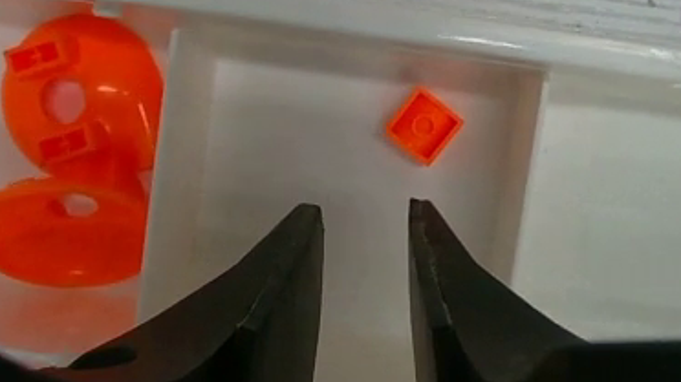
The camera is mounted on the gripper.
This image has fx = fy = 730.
**Question:** camera to the small orange lego located at <425, 127> distance pls
a) 8 inches
b) 5 inches
**Answer:** a

**Question:** which way to nudge the arm for the small orange lego located at <425, 127>, left or right
a) left
b) right
**Answer:** b

